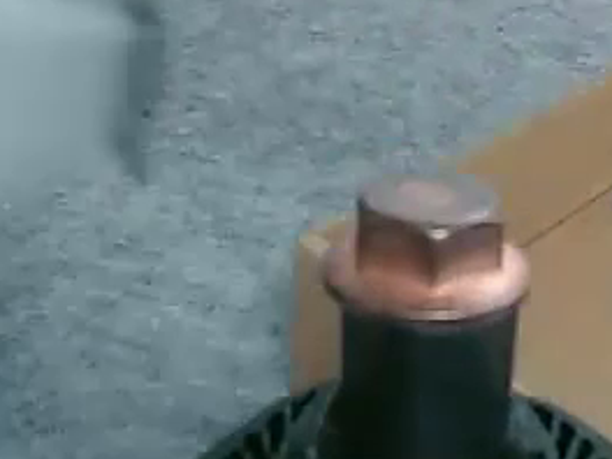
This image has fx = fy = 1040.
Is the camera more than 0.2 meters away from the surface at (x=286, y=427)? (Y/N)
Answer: N
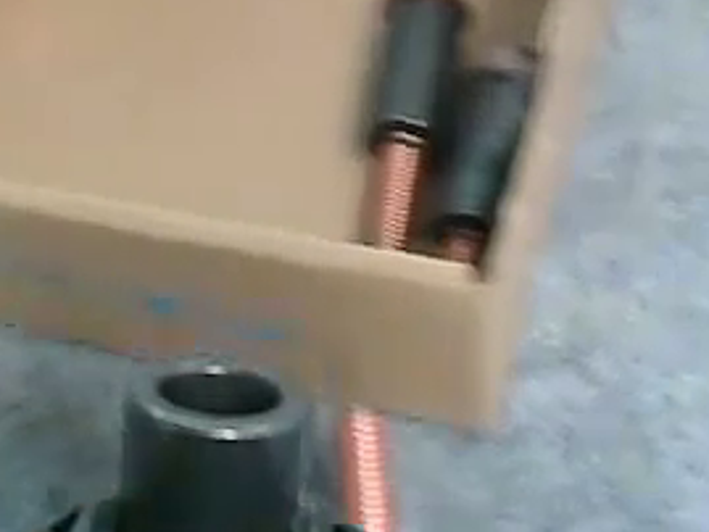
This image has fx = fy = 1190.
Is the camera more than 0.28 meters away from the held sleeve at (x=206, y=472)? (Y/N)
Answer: N
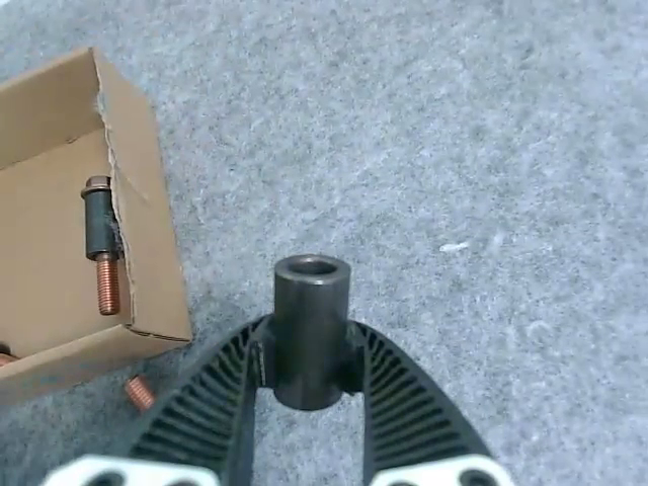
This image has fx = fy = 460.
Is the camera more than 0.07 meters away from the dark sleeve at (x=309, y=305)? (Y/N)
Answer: Y
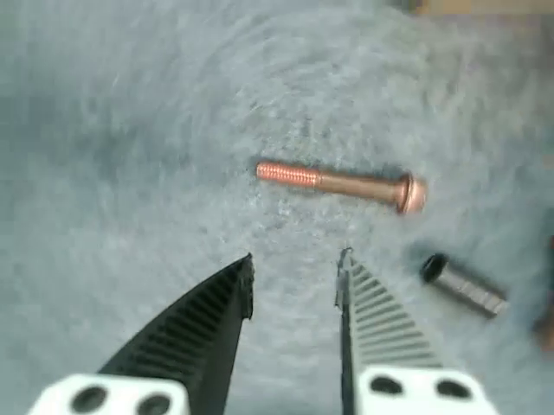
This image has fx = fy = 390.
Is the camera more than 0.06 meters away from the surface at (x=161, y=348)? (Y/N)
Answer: Y
